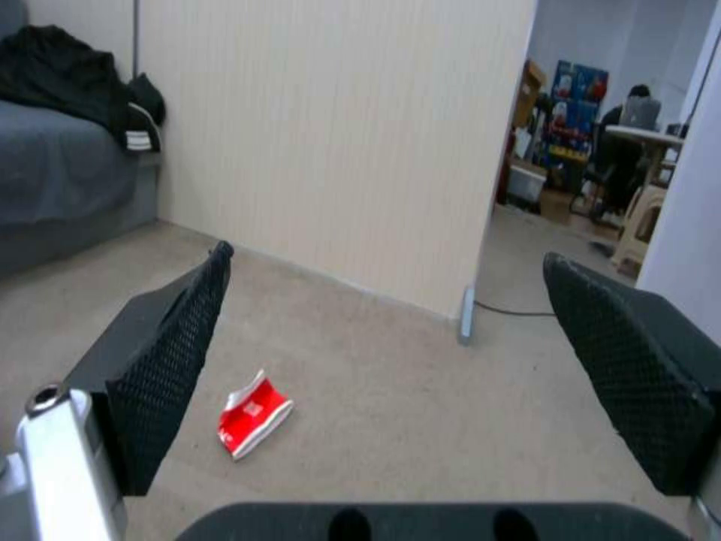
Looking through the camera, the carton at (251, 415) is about 0.703 m away.
